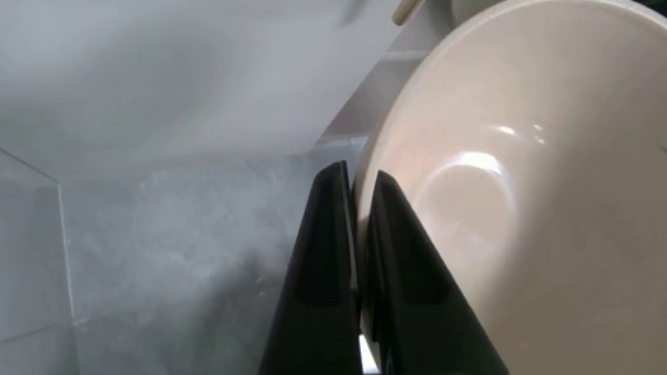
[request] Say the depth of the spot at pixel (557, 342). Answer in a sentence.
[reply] It's roughly 6.6 inches from the lens.
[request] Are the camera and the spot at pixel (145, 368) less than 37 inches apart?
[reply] Yes
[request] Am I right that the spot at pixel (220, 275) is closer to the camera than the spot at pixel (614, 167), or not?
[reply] No
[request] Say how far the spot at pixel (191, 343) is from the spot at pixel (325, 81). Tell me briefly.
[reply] Roughly 21.8 inches.
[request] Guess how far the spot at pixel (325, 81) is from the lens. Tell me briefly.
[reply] Estimated at 17.9 inches.
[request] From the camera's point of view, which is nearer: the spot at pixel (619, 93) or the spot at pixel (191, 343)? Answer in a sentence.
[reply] The spot at pixel (619, 93) is closest.
